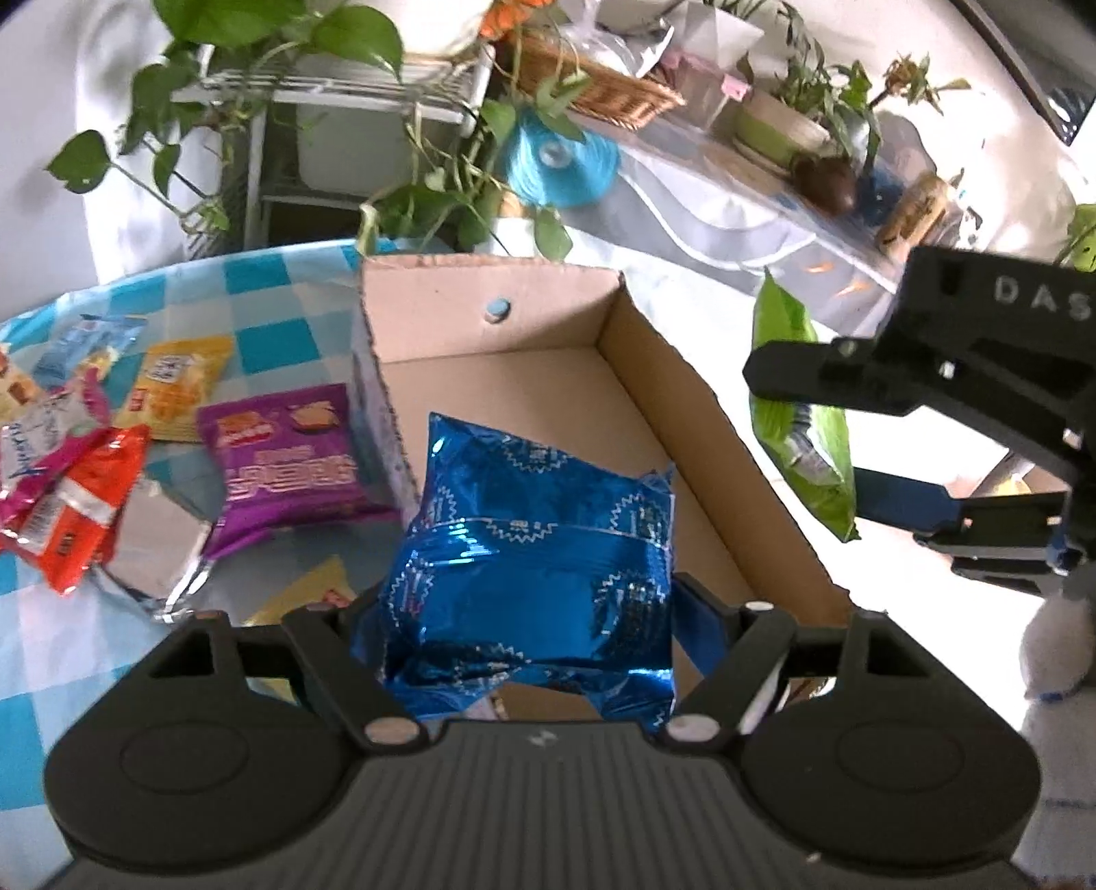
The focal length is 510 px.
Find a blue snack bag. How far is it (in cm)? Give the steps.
Pixel: (534, 563)
Edge pixels: (397, 557), (670, 631)
Size in the image = sqrt((670 - 397)^2 + (631 - 557)^2) = 283 px
Physical size: about 6.6 cm
Distance from the camera = focal length * physical size / size in the image = 510 * 6.6 / 283 = 11.9 cm
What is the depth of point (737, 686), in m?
0.068
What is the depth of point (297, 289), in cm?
36.3
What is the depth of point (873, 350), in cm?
9.2
